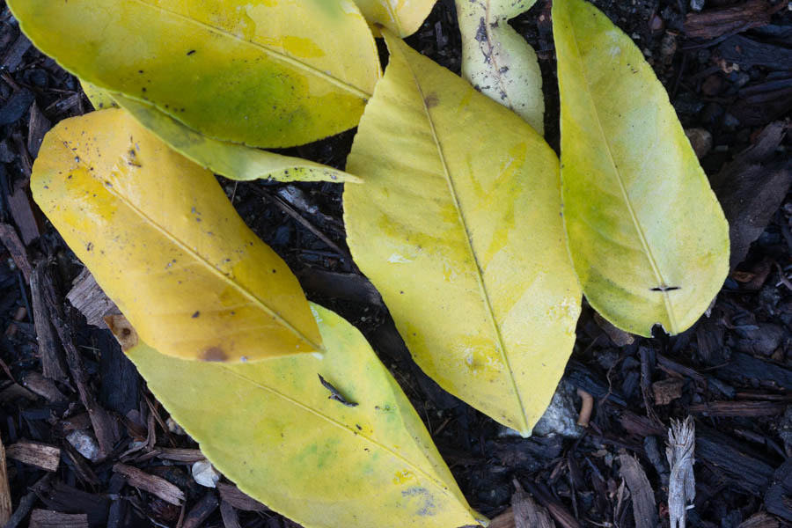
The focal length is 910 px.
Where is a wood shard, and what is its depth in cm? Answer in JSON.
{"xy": [150, 484], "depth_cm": 24.2}
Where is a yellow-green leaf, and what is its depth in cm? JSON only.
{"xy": [464, 236], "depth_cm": 21.0}
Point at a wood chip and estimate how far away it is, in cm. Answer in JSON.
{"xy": [45, 327], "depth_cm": 24.1}
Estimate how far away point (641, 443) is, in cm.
23.7
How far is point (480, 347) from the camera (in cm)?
21.5
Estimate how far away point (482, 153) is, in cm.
21.1
